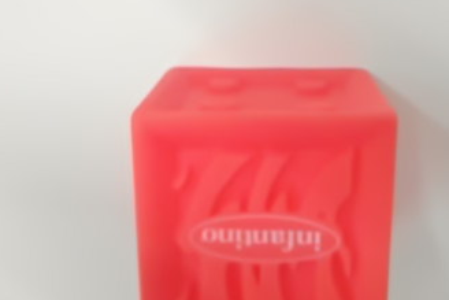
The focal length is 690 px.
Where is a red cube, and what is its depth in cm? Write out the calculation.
Pixel: (263, 166)
Endpoints: (137, 207), (392, 207)
Span in the image = 392 - 137 = 255 px
Physical span ≈ 5.3 cm
Distance = focal length × physical span / span in the image = 690 × 5.3 / 255 = 14.3 cm
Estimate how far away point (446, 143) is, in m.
0.197
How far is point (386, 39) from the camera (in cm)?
18.9
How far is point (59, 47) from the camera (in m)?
0.189
